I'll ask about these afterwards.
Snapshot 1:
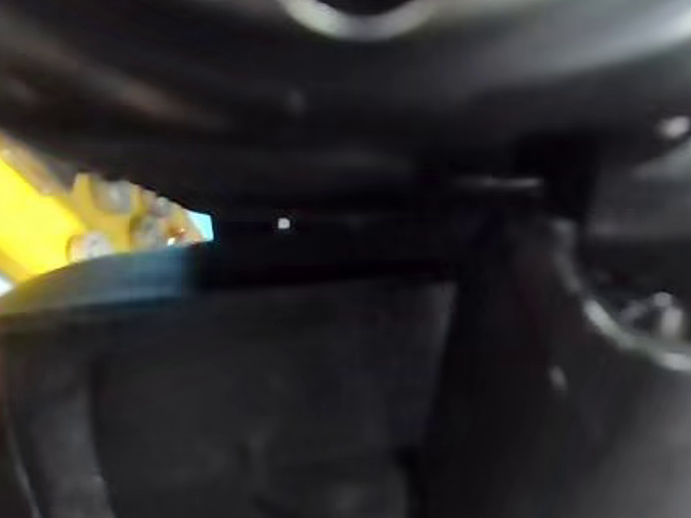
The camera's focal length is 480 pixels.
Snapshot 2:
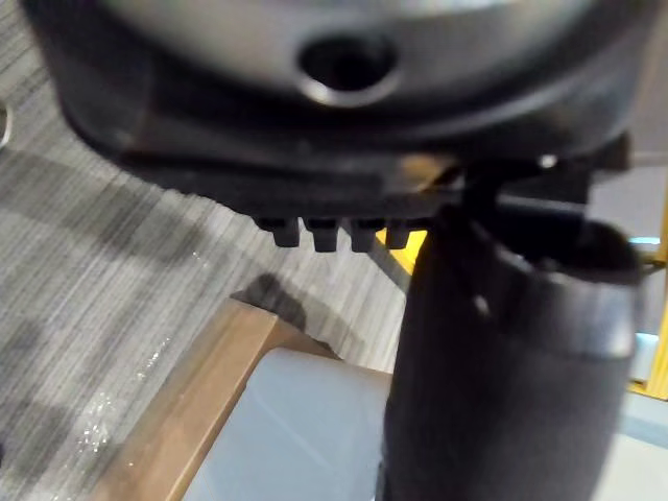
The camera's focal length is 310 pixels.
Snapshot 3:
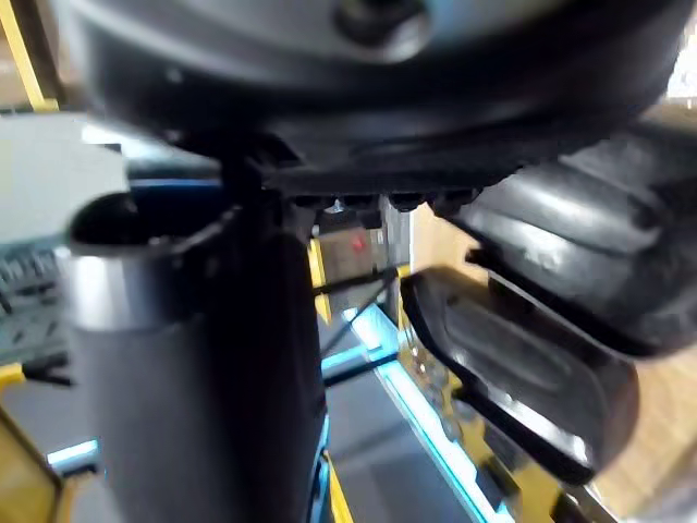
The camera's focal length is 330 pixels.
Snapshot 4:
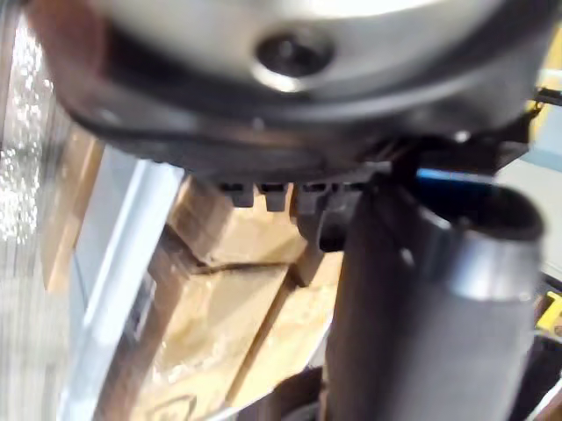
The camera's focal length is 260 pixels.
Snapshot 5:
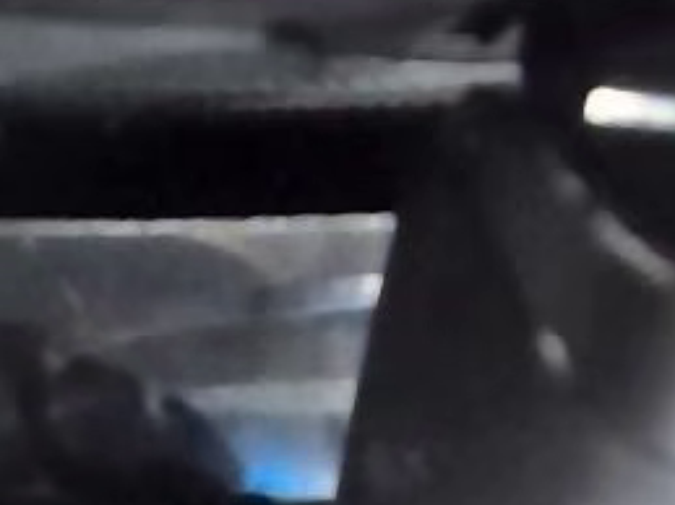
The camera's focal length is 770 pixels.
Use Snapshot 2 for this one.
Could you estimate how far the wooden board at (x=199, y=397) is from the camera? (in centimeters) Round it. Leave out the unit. 51
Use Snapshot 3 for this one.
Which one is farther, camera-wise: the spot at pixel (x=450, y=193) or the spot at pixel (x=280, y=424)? spot at pixel (x=450, y=193)
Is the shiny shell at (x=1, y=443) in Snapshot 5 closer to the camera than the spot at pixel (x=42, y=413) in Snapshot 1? nope
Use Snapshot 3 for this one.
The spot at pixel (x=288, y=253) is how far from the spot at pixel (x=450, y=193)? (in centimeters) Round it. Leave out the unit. 5
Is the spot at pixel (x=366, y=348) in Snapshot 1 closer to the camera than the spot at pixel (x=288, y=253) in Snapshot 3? nope
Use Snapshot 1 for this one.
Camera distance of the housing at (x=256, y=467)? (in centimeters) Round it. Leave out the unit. 9
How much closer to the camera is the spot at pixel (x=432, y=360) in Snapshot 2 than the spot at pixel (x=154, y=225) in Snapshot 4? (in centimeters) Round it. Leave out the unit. 10
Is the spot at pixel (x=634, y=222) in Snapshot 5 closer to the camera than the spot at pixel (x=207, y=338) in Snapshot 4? yep
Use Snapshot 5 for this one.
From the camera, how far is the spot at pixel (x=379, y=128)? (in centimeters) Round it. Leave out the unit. 9
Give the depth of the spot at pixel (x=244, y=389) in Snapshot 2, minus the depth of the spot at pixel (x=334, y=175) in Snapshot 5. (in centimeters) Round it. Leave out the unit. 40
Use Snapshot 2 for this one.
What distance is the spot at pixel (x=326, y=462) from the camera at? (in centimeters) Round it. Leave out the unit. 31
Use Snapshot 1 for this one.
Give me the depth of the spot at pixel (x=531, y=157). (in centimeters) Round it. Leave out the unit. 6
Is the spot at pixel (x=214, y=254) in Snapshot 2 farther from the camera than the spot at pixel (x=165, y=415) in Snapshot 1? yep
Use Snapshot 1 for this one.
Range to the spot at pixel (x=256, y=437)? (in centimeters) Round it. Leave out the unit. 9
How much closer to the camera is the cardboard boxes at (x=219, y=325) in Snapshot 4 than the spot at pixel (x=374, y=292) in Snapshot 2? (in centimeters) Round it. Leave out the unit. 85
